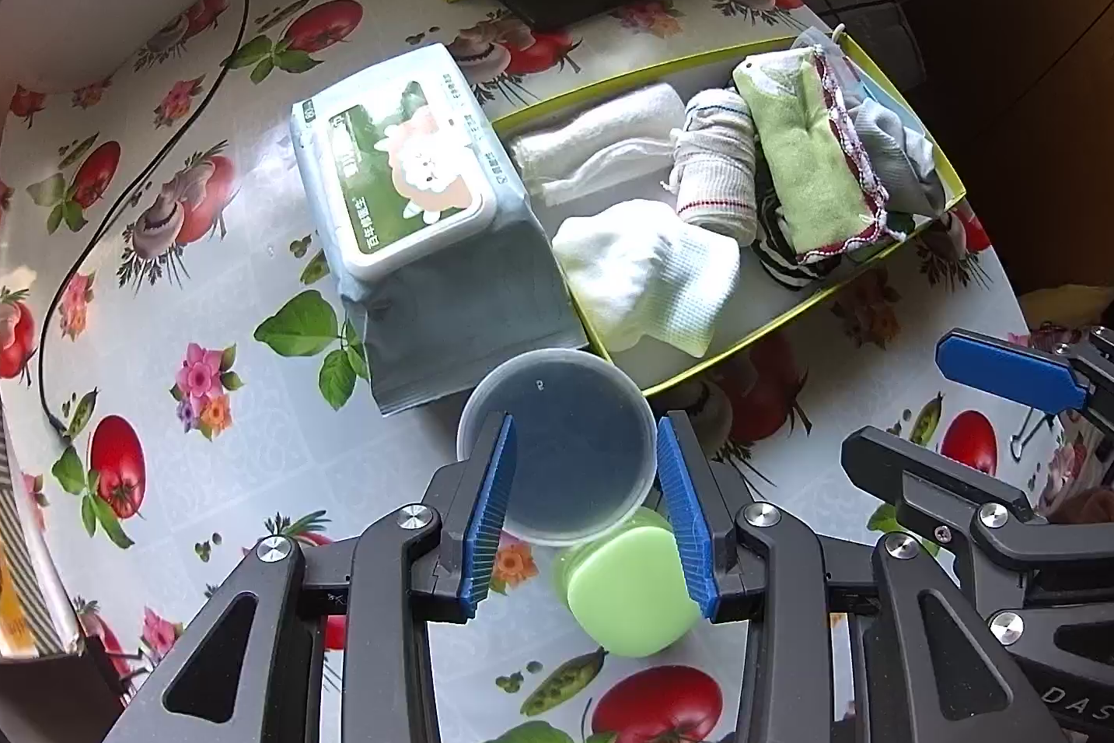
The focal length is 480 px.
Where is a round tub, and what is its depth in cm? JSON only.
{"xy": [559, 455], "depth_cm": 16.2}
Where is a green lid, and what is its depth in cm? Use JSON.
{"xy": [633, 587], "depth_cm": 14.6}
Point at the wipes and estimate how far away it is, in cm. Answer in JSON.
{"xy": [411, 179], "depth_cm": 17.7}
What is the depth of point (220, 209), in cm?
23.7
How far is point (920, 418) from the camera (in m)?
0.233
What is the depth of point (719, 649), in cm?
19.0
